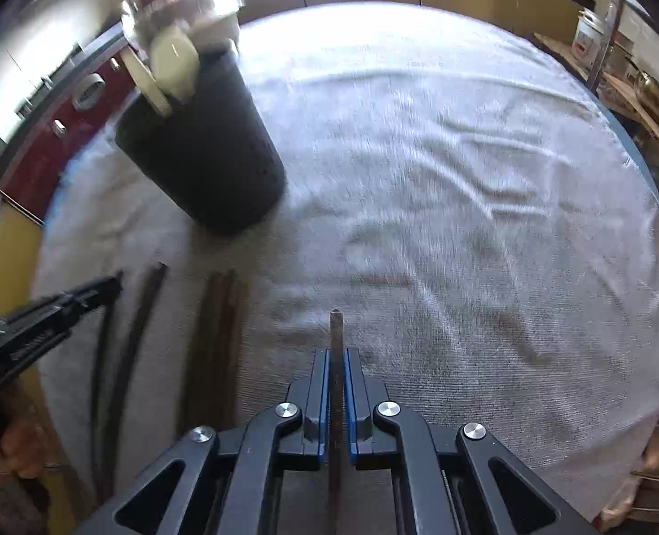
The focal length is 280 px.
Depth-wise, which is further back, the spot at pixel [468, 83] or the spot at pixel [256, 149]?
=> The spot at pixel [468, 83]
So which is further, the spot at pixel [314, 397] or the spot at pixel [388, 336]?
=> The spot at pixel [388, 336]
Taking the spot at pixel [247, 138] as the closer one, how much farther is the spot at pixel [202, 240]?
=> 53 mm
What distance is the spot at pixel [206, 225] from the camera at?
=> 172 mm
